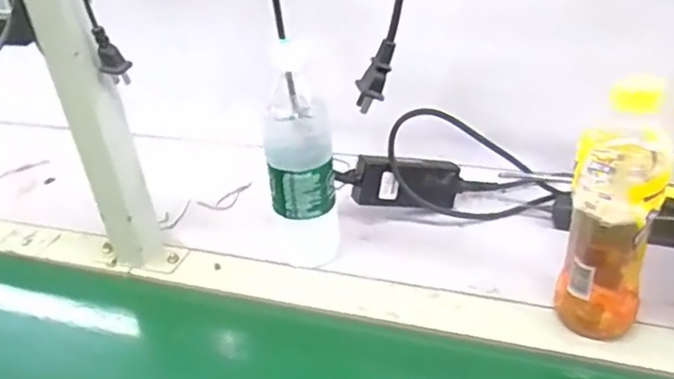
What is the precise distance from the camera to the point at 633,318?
0.521 m

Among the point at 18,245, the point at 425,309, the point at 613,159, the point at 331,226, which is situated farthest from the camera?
the point at 18,245

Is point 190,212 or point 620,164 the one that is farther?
point 190,212

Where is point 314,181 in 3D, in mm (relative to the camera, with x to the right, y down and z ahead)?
(-21, -7, 581)

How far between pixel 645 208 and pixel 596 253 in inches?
2.08

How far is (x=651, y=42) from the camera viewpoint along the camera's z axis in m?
0.732

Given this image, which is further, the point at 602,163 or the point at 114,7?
the point at 114,7

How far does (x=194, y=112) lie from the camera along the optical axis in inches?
33.62

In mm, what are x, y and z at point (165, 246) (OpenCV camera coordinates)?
(-184, 61, 670)

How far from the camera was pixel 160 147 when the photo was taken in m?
0.850

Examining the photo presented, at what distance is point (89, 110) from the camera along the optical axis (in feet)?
1.858

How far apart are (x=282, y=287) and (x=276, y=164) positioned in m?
0.127

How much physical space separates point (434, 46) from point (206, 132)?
0.330 m

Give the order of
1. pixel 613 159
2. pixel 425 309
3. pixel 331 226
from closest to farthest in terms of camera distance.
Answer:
pixel 613 159
pixel 425 309
pixel 331 226

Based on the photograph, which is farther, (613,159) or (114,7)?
(114,7)

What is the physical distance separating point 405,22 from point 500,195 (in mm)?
236

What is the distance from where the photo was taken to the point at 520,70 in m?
0.774

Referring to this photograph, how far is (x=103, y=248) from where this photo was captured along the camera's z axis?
0.676 metres

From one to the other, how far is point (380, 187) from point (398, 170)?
0.027 metres

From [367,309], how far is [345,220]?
0.411ft

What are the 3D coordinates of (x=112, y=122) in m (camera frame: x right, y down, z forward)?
(-0.211, -0.063, 0.585)

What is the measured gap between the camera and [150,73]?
821mm

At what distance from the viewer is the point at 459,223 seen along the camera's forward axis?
26.42 inches
